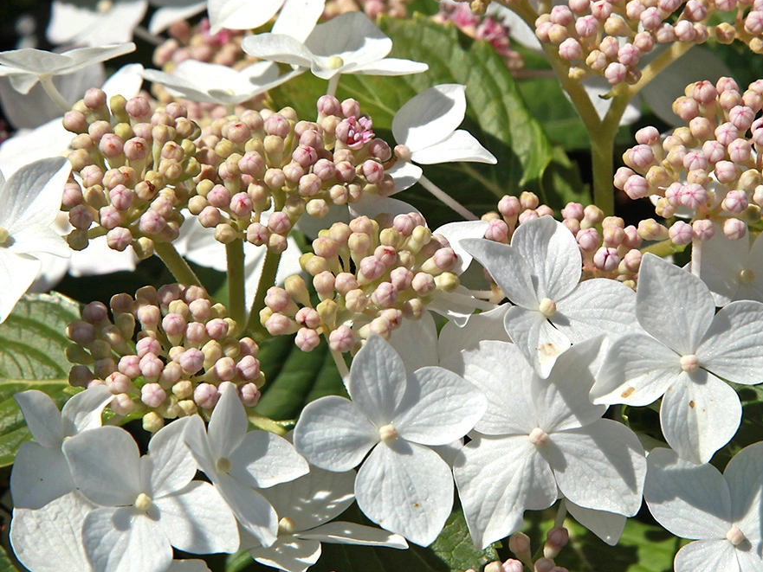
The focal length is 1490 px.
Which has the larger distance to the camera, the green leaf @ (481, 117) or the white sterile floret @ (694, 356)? green leaf
